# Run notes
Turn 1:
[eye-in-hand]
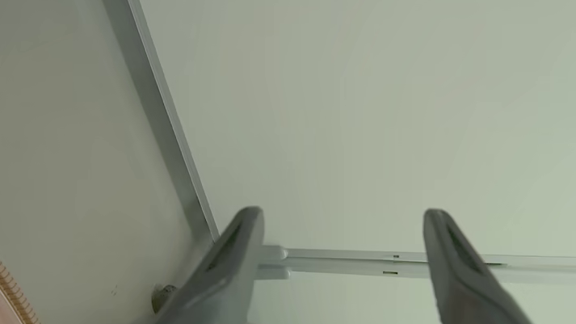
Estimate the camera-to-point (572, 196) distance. Along the camera's viewing axis, point (572, 196) is 25.8 inches out.
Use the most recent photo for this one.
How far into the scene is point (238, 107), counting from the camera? From the lens, point (238, 107) is about 28.0 inches away.
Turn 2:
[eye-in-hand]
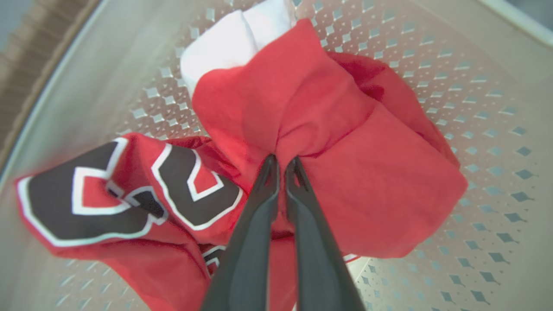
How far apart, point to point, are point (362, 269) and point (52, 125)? A string stretched from point (362, 269) to point (52, 125) would measure 8.6 inches.
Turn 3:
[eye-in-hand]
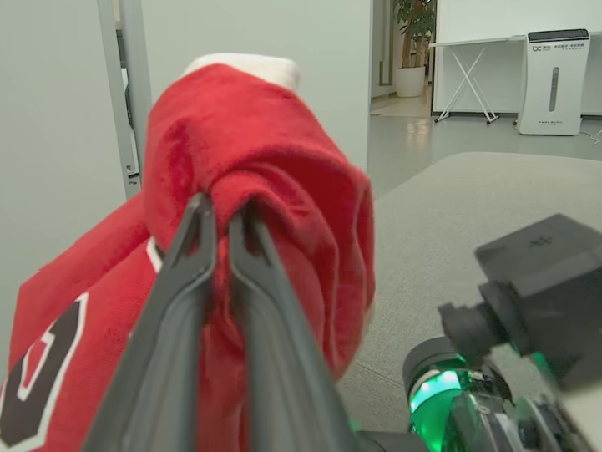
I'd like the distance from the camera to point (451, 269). In camera coordinates, point (451, 269) has a depth of 23.5 inches.
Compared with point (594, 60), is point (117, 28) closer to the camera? Yes.
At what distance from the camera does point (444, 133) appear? Relative to the camera, point (444, 133) sits at a depth of 126.7 inches.
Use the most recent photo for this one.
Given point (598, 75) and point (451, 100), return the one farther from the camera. Comparing point (451, 100) and point (598, 75), the more distant object is point (451, 100).
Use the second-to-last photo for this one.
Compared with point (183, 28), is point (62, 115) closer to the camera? Yes.
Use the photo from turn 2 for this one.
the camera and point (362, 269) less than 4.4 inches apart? No.
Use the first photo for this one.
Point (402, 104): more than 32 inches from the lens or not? No.
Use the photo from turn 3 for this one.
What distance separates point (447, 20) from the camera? Point (447, 20) lies at roughly 125.4 inches from the camera.
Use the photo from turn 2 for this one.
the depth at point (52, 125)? Along the camera's viewing axis, point (52, 125) is 3.3 inches out.
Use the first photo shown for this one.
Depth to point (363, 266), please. Measured from the camera, point (363, 266) is 33.0 inches away.
